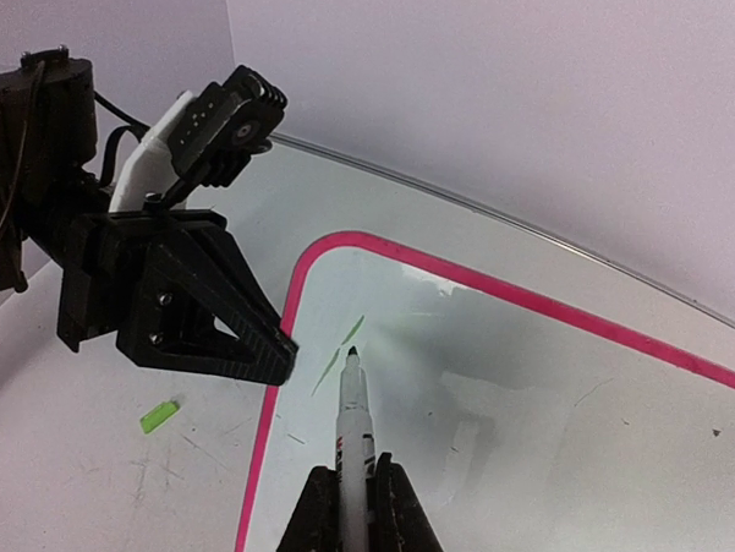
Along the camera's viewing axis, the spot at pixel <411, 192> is 594 mm out.
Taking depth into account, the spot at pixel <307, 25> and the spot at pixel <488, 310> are 599 mm apart.
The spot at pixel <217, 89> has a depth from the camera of 154 mm.
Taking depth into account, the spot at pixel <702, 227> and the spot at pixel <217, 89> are 571 mm apart.
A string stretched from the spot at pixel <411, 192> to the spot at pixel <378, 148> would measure 122 mm.
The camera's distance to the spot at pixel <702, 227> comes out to 428 mm.
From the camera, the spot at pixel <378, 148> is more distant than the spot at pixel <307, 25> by 95 mm.
